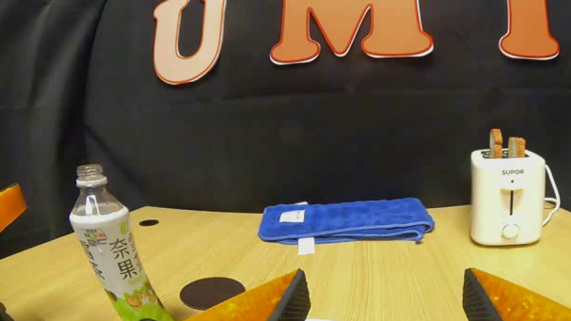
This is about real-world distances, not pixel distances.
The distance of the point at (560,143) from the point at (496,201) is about 36 centimeters.
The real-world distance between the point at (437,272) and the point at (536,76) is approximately 55 centimeters.
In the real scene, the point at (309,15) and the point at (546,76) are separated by 59 centimeters, point to point.
